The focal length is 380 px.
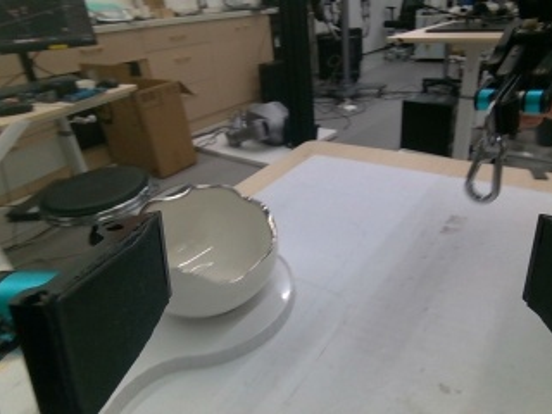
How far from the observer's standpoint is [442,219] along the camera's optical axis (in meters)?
0.473

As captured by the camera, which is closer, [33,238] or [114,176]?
[114,176]

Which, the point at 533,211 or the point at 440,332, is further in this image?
the point at 533,211

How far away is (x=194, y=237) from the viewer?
394 mm

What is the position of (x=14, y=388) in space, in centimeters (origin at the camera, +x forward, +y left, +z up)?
(33.3, 21.8, -15.3)

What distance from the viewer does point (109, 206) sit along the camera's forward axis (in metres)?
1.081

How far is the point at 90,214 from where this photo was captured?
1072mm

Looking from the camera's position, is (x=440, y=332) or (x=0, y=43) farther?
(x=0, y=43)

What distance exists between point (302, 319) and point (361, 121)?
8.629 feet

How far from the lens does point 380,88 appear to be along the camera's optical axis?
3424 mm

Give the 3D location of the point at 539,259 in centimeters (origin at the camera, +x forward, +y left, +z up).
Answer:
(8.4, -6.3, -1.3)

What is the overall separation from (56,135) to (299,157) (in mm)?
1477

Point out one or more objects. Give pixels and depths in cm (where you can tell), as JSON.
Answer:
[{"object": "hook", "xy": [485, 173]}, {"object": "white bowl", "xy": [219, 250], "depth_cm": 40.0}]

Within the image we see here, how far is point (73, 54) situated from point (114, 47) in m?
0.247

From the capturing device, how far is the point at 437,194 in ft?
1.751

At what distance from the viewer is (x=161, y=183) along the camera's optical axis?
7.141 feet

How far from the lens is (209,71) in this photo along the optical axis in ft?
9.616

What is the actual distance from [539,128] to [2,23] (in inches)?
71.55
